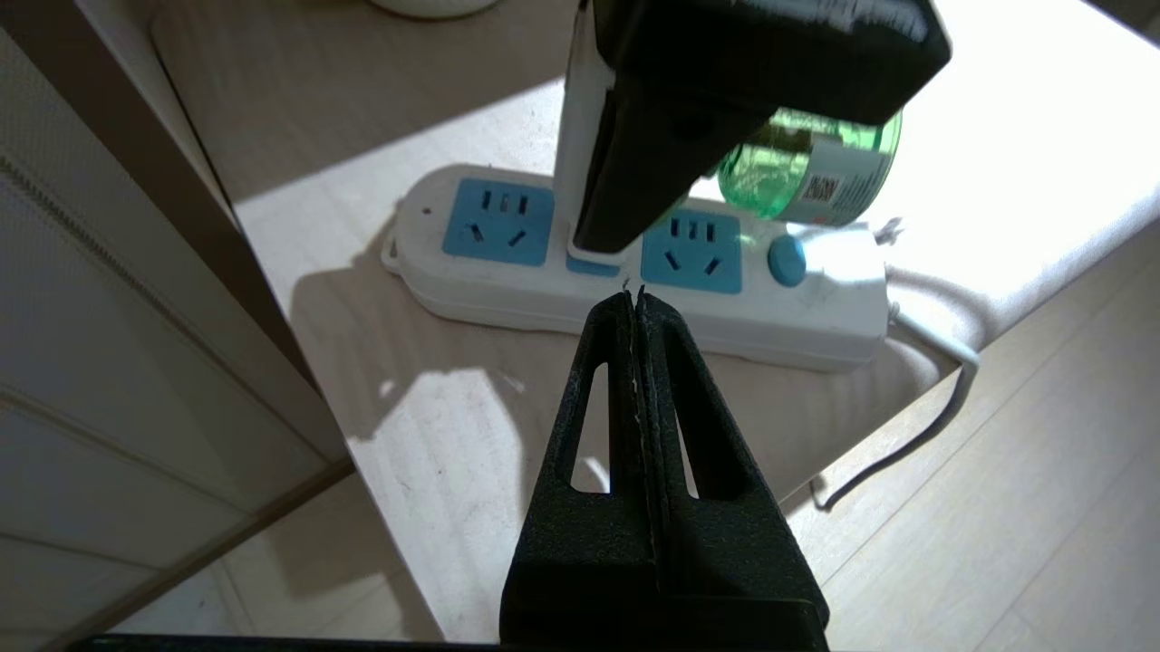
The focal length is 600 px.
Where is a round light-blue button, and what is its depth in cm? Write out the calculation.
Position in the image: (787, 254)
Edges: (786, 235), (786, 286)
Apparent size = 286 - 235 = 51 px
True size: about 1.8 cm
Depth = focal length * true size / apparent size = 600 * 1.8 / 51 = 21.2 cm
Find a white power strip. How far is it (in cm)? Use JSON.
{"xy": [811, 324], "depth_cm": 20.0}
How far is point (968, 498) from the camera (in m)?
1.029
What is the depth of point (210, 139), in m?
0.276
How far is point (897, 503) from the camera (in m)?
1.015
